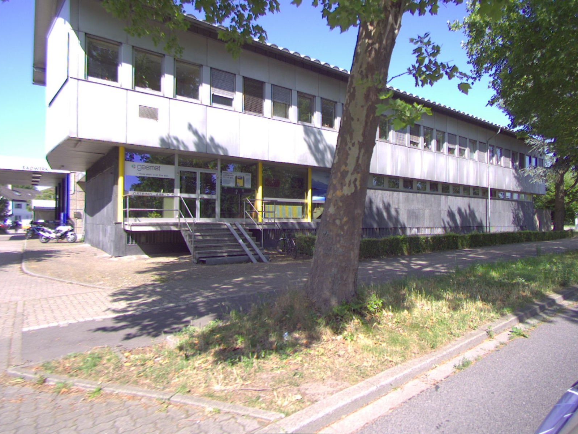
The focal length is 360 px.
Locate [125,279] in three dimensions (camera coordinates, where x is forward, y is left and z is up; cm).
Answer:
(875, 396, -145)

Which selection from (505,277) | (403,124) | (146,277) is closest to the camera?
(403,124)

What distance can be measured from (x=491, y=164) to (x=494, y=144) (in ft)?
6.74

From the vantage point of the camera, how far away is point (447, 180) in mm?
25065

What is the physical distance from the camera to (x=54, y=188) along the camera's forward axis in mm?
35414

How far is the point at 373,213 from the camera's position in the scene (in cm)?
2107

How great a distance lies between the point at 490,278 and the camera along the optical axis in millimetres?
7919

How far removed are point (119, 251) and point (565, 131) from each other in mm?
21665

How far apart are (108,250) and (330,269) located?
28.8ft

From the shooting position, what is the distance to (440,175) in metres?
24.4

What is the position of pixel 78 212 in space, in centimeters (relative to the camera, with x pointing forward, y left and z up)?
(2538, 1487, 31)

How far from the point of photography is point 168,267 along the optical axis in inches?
416

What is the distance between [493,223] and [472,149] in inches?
263

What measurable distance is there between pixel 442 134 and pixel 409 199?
554 cm

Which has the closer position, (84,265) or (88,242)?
(84,265)

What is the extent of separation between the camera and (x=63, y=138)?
12.1m

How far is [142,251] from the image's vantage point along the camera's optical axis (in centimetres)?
1343

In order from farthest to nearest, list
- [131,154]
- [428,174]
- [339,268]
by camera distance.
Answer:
[428,174], [131,154], [339,268]

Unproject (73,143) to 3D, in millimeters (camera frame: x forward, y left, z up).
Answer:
(12671, 7588, 2511)

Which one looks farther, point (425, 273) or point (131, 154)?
point (131, 154)

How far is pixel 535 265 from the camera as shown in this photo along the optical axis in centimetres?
985

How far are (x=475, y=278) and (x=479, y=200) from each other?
76.5 ft

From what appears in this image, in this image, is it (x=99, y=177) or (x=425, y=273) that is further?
(x=99, y=177)
